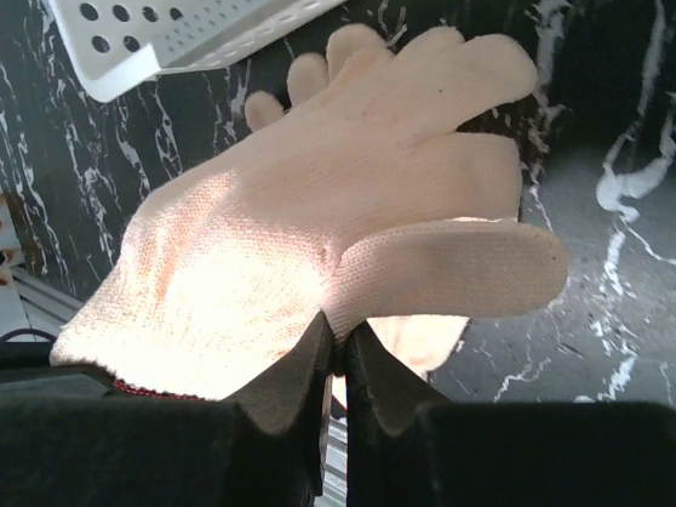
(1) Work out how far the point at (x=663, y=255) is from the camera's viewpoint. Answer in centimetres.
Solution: 17.4 centimetres
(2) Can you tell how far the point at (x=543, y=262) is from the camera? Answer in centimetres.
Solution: 12.9 centimetres
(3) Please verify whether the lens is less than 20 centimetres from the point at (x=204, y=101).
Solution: no
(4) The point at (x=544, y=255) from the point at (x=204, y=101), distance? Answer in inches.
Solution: 9.7 inches
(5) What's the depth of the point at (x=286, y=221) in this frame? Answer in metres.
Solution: 0.137 metres
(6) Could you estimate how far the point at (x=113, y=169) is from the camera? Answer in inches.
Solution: 15.9 inches
